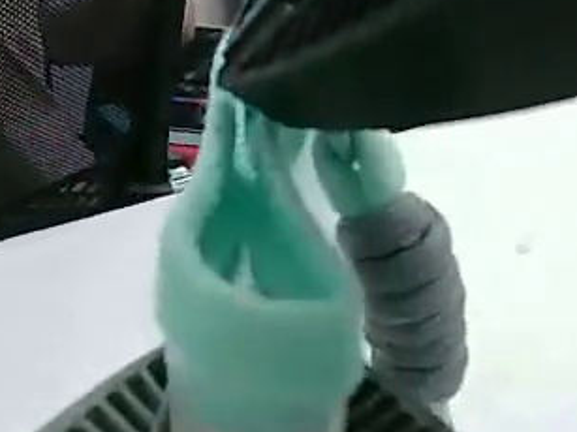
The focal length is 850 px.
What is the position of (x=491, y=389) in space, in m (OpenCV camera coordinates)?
(0.088, 0.075, 0.372)

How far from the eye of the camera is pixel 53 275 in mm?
452

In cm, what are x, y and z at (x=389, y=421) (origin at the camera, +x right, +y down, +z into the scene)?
(1.3, 2.6, 11.0)

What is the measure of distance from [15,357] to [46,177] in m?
0.380

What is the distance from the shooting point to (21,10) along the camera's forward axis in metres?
0.670

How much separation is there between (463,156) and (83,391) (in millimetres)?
307

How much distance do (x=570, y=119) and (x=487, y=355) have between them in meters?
0.289

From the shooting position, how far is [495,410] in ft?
1.182

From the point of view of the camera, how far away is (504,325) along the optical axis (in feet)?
1.353

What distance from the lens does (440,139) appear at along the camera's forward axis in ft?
1.944

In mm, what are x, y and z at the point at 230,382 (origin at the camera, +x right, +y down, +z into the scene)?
(-7, 20, 103)

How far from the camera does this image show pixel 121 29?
28.43 inches

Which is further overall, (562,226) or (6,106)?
(6,106)

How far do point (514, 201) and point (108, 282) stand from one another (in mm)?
245

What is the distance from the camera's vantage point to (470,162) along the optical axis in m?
0.563

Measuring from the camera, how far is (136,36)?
2.399ft

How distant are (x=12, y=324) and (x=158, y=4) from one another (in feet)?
1.284

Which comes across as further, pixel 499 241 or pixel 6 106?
pixel 6 106

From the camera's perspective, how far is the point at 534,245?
473mm

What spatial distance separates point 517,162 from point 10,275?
1.067 ft
